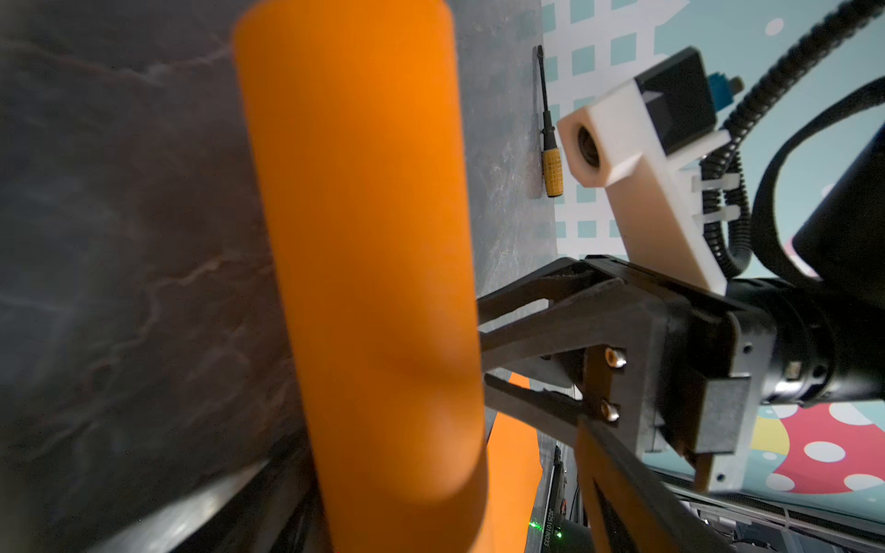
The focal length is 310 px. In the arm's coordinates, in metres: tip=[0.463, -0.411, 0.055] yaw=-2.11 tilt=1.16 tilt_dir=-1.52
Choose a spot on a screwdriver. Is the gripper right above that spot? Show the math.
Screwdriver: at (551, 167)
Where the gripper would land: (357, 420)
Error right in the picture ≈ 0.302 m
Error up in the picture ≈ 0.185 m
Picture right, in the arm's axes = (cos(yaw), sin(yaw)) = (cos(-2.11), sin(-2.11)) = (-0.513, -0.858)
Picture up, in the arm's axes = (-sin(yaw), cos(yaw)) = (0.858, -0.513)
Move = error right × picture right + error up × picture up = 0.302 × (-0.513, -0.858) + 0.185 × (0.858, -0.513) = (0.004, -0.354) m
Target = tip + move = (0.463, -0.411) + (0.004, -0.354) = (0.467, -0.765) m
Distance to move = √(0.004² + (-0.354)²) = 0.354 m
Lined up (within 0.02 m)? 0.354 ≥ 0.02, so no
